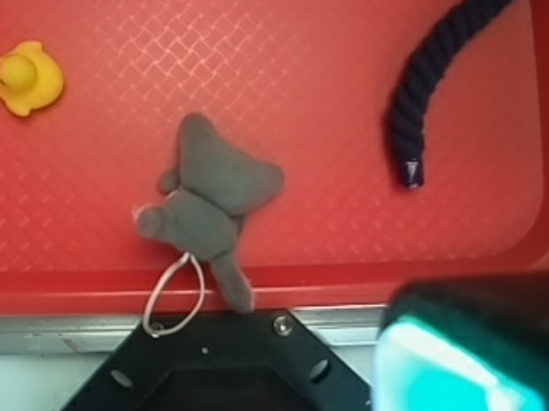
Relative to the camera, is the surface at (185,204) farther off than the surface at (302,161)? True or false?
Answer: false
Along the viewing direction, how far away is the surface at (352,47)? A rough figure will do.
Answer: Its depth is about 30 centimeters.
Compute the depth of the surface at (391,87) in camera coordinates. A rough figure will do.
Answer: Roughly 30 centimeters from the viewpoint.
